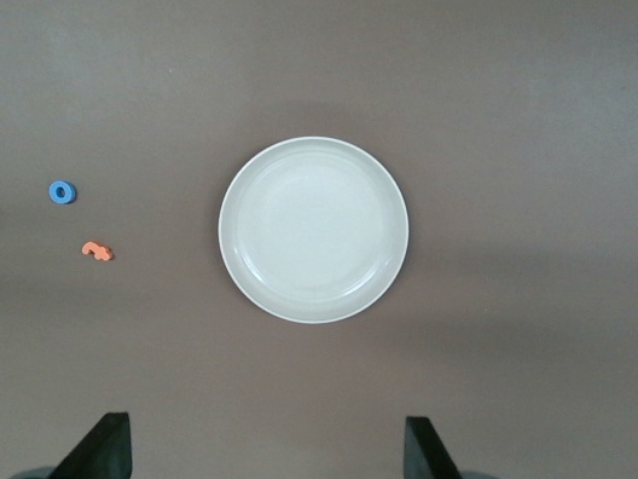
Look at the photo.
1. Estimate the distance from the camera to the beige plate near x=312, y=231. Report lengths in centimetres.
50.9
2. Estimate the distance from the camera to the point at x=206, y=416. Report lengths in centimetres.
55.9
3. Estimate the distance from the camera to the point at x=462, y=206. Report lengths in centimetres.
50.8
